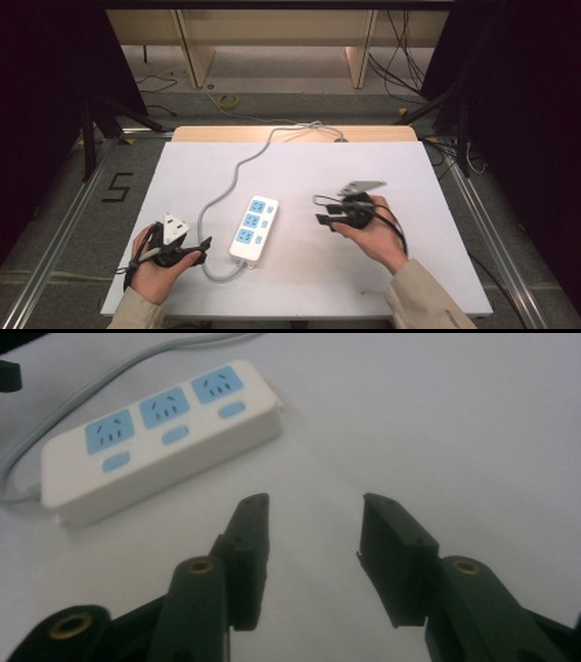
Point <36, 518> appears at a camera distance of 21.8 centimeters.
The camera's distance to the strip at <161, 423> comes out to 21.1 centimeters.
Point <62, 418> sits 27.9 centimeters from the camera.
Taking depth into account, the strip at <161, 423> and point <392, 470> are 16.5 centimeters apart.
